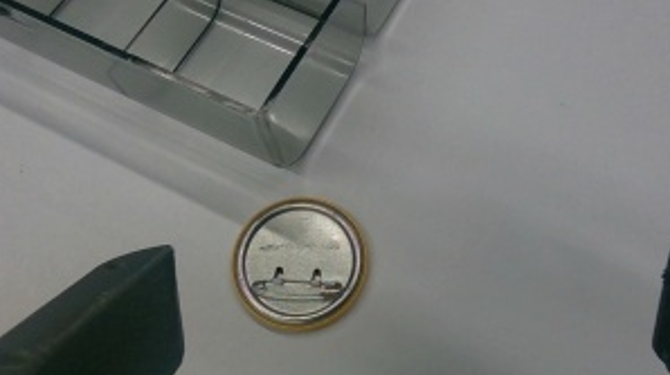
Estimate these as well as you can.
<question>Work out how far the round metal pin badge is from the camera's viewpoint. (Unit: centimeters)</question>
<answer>About 16.0 centimetres</answer>
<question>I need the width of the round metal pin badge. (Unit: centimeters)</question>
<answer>About 4.2 centimetres</answer>
